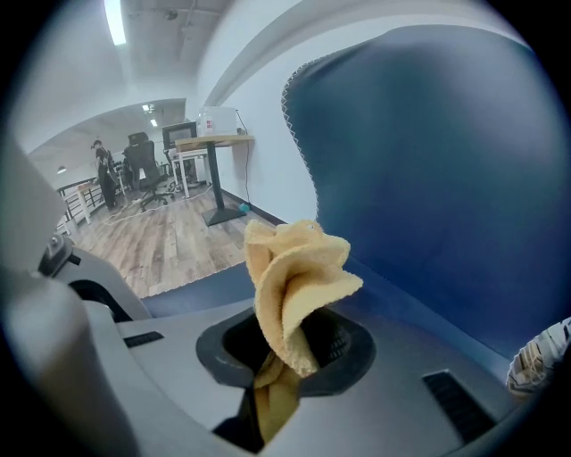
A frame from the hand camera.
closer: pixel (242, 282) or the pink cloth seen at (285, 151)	no pink cloth in this image
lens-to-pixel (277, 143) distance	80.1 centimetres
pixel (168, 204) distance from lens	165.5 centimetres
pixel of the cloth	(299, 277)
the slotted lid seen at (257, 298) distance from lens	not found
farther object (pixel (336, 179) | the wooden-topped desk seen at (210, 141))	the wooden-topped desk seen at (210, 141)
